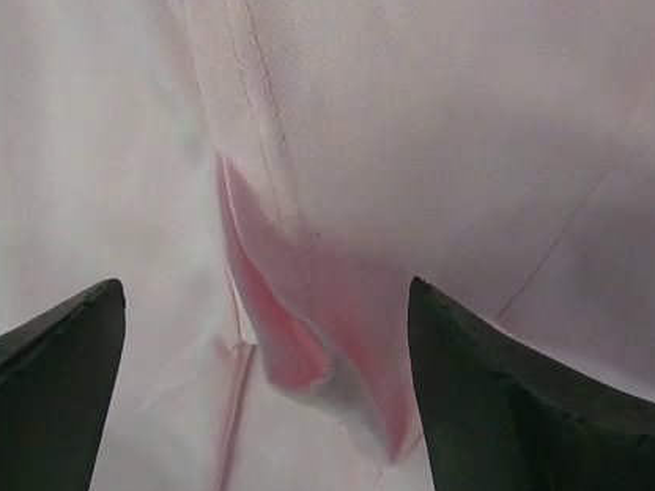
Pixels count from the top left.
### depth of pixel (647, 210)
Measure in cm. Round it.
14 centimeters from the camera.

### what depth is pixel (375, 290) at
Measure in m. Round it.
That's 0.18 meters.

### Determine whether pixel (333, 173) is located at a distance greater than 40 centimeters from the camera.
no

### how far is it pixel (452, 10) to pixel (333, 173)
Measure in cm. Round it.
roughly 5 centimeters

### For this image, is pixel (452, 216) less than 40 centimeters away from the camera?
yes

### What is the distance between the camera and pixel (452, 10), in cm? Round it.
Around 14 centimeters.

